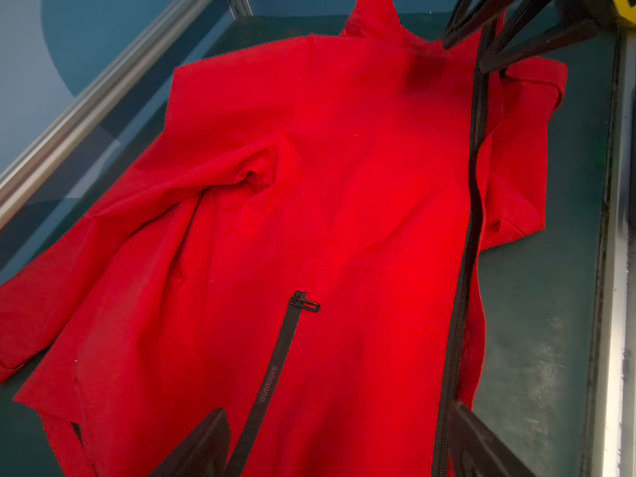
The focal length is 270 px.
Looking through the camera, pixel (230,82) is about 35.2 cm away.
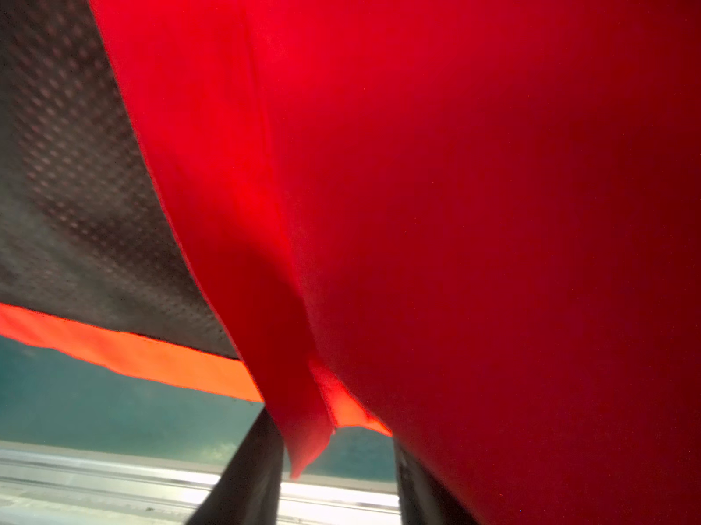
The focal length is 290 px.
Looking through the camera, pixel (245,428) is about 14.0 cm away.
